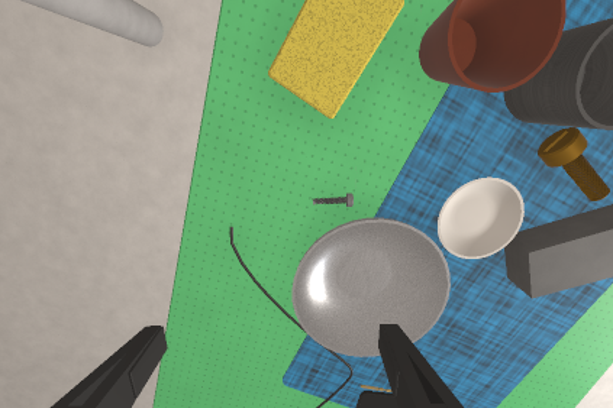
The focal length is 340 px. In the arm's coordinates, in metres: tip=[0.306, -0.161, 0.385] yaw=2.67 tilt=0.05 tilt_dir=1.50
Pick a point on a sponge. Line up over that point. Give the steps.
Sponge: pixel (335, 32)
Going straight down, the gripper lands at: (293, 159)
Offset right in the picture ≈ 0.039 m
Offset up in the picture ≈ 0.110 m
Picture right, in the arm's axes = (cos(yaw), sin(yaw)) = (cos(2.67), sin(2.67)) = (-0.891, 0.454)
Picture up, in the arm's axes = (-sin(yaw), cos(yaw)) = (-0.454, -0.891)
Move = offset right * picture right + offset up * picture up = 0.039 * (-0.891, 0.454) + 0.110 * (-0.454, -0.891) = (-0.085, -0.080) m
Target = tip + move = (0.306, -0.161) + (-0.085, -0.080) = (0.221, -0.241) m
Length of the move = sqrt((-0.085)^2 + (-0.080)^2) = 0.117 m
Lined up before moving (within 0.02 m)? 0.117 >= 0.02, so no
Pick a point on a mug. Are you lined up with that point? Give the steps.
Mug: pixel (610, 73)
Going straight down, the gripper lands at: (293, 159)
Offset right in the picture ≈ 0.285 m
Offset up in the picture ≈ 0.075 m
Picture right, in the arm's axes = (cos(yaw), sin(yaw)) = (cos(2.67), sin(2.67)) = (-0.891, 0.454)
Picture up, in the arm's axes = (-sin(yaw), cos(yaw)) = (-0.454, -0.891)
Move = offset right * picture right + offset up * picture up = 0.285 * (-0.891, 0.454) + 0.075 * (-0.454, -0.891) = (-0.288, 0.063) m
Target = tip + move = (0.306, -0.161) + (-0.288, 0.063) = (0.018, -0.098) m
Length of the move = sqrt((-0.288)^2 + 0.063^2) = 0.295 m
Lined up (within 0.02 m)? 0.295 >= 0.02, so no
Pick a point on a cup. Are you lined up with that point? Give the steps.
Cup: pixel (497, 28)
Going straight down, the gripper lands at: (293, 159)
Offset right in the picture ≈ 0.177 m
Offset up in the picture ≈ 0.111 m
Picture right, in the arm's axes = (cos(yaw), sin(yaw)) = (cos(2.67), sin(2.67)) = (-0.891, 0.454)
Picture up, in the arm's axes = (-sin(yaw), cos(yaw)) = (-0.454, -0.891)
Move = offset right * picture right + offset up * picture up = 0.177 * (-0.891, 0.454) + 0.111 * (-0.454, -0.891) = (-0.208, -0.019) m
Target = tip + move = (0.306, -0.161) + (-0.208, -0.019) = (0.098, -0.180) m
Length of the move = sqrt((-0.208)^2 + (-0.019)^2) = 0.209 m
Lined up (within 0.02 m)? 0.209 >= 0.02, so no
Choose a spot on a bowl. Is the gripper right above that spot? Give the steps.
Bowl: pixel (370, 285)
Going straight down, the gripper lands at: (293, 159)
Offset right in the picture ≈ 0.091 m
Offset up in the picture ≈ -0.154 m
Picture right, in the arm's axes = (cos(yaw), sin(yaw)) = (cos(2.67), sin(2.67)) = (-0.891, 0.454)
Picture up, in the arm's axes = (-sin(yaw), cos(yaw)) = (-0.454, -0.891)
Move = offset right * picture right + offset up * picture up = 0.091 * (-0.891, 0.454) + (-0.154) * (-0.454, -0.891) = (-0.011, 0.179) m
Target = tip + move = (0.306, -0.161) + (-0.011, 0.179) = (0.295, 0.018) m
Length of the move = sqrt((-0.011)^2 + 0.179^2) = 0.179 m
Lined up (within 0.02 m)? 0.179 >= 0.02, so no
